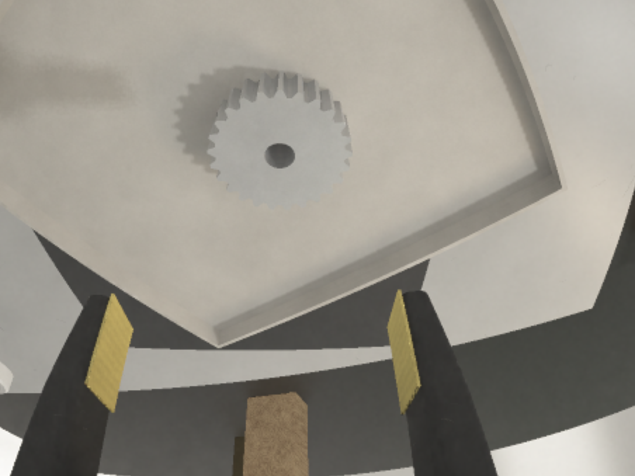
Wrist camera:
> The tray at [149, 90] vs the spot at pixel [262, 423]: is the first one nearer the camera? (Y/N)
Y
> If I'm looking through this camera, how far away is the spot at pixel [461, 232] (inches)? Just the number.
8.3
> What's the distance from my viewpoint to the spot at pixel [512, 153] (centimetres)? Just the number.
18.5
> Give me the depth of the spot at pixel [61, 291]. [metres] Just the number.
0.258
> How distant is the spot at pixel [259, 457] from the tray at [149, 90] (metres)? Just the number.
2.234
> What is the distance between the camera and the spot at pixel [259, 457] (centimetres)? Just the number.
199.8
